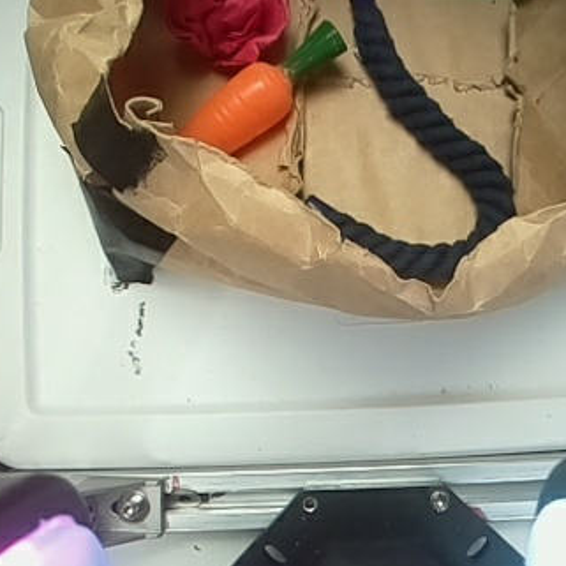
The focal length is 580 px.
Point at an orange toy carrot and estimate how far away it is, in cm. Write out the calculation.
Position in the image: (253, 101)
Opposite edges: (245, 67), (289, 114)
Size in the image = √((289 - 245)² + (114 - 67)²) = 64 px
True size ≈ 2.9 cm
Distance from the camera = focal length · true size / size in the image = 580 · 2.9 / 64 = 26.3 cm
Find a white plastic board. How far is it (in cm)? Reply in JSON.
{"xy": [175, 374], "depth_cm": 28.2}
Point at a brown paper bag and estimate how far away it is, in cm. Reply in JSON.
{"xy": [556, 71], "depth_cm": 28.4}
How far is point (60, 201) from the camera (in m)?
0.29
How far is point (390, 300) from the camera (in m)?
0.16
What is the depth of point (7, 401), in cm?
28.4
